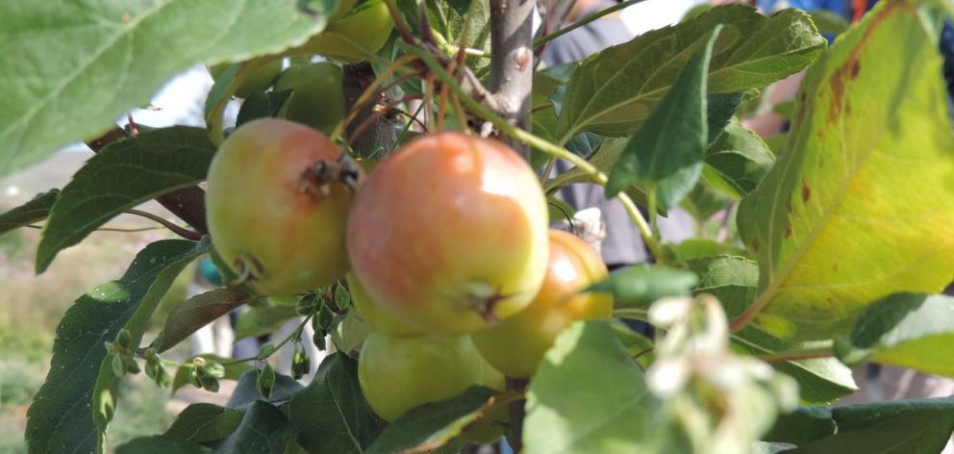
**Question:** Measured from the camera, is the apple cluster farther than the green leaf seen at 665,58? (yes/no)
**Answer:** no

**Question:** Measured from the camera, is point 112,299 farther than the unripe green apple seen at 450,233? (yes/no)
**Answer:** yes

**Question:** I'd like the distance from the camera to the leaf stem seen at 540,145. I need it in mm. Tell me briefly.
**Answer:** Depth: 355mm.

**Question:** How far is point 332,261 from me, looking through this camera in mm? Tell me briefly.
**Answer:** Depth: 346mm.

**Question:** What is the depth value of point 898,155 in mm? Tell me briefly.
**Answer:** Estimated at 344mm.

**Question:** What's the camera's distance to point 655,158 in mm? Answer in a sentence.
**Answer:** Its depth is about 349mm.

